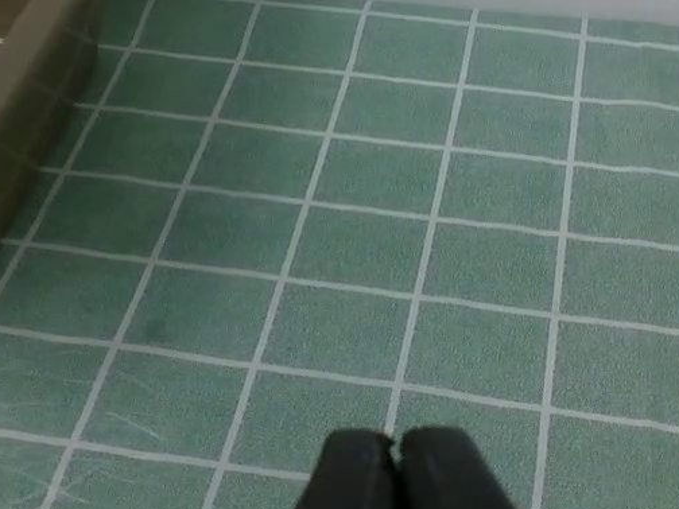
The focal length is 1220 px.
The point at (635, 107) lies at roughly 49.4 centimetres from the camera.
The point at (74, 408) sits 39.3 centimetres from the camera.
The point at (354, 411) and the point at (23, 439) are 10.4 centimetres apart.
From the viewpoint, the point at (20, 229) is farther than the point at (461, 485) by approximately 34.8 centimetres.
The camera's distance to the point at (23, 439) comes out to 38.6 centimetres.
